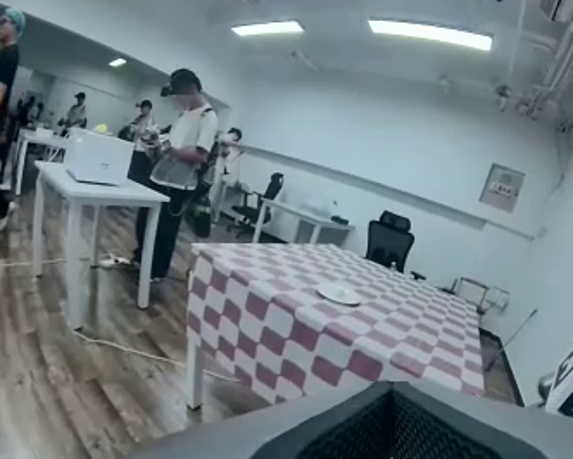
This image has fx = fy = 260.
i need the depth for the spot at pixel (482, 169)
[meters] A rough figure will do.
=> 2.7 meters
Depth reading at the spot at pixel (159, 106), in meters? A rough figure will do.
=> 4.1 meters
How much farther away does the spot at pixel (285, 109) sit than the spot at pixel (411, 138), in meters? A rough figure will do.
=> 1.3 meters
